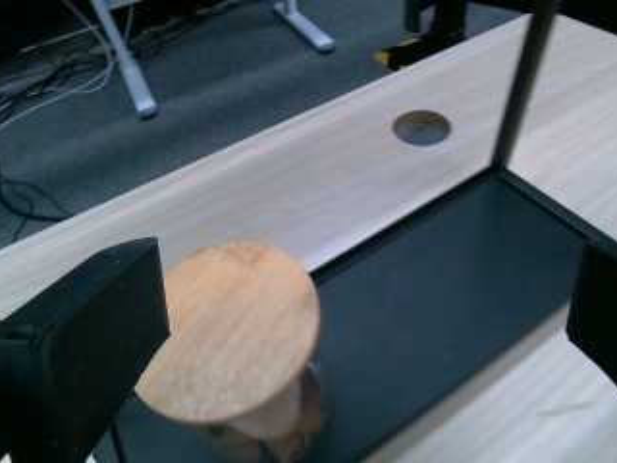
Locate a wooden table and estimate the distance from the camera (metres). (Use 'none' if it's out of view.)
(286, 182), 0.337 metres

